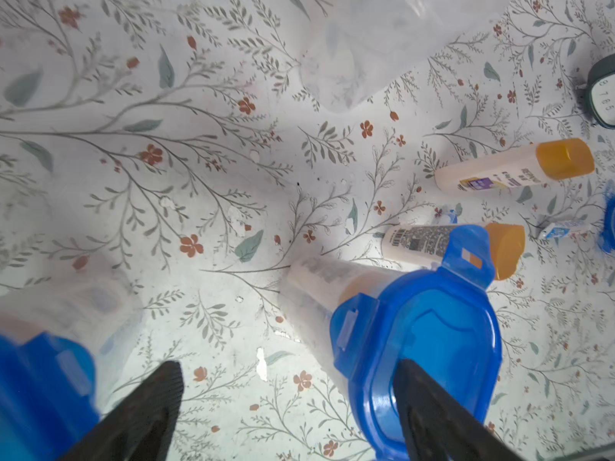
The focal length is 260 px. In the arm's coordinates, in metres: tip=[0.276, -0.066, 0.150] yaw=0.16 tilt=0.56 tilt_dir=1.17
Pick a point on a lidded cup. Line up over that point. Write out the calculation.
Lidded cup: pixel (423, 347)
Going straight down, the gripper lands at: (245, 288)
Error right in the image ≈ 0.063 m
Error up in the image ≈ -0.001 m
Image right, in the arm's axes = (cos(yaw), sin(yaw)) = (cos(0.16), sin(0.16)) = (0.987, 0.159)
Image up, in the arm's axes = (-sin(yaw), cos(yaw)) = (-0.159, 0.987)
Move = error right · image right + error up · image up = 0.063 · (0.987, 0.159) + (-0.001) · (-0.159, 0.987) = (0.062, 0.009) m
Goal = tip + move = (0.276, -0.066) + (0.062, 0.009) = (0.338, -0.057) m
Distance to move = √(0.062² + 0.009²) = 0.063 m
Lined up to begin with (within 0.02 m)? 0.063 ≥ 0.02, so no
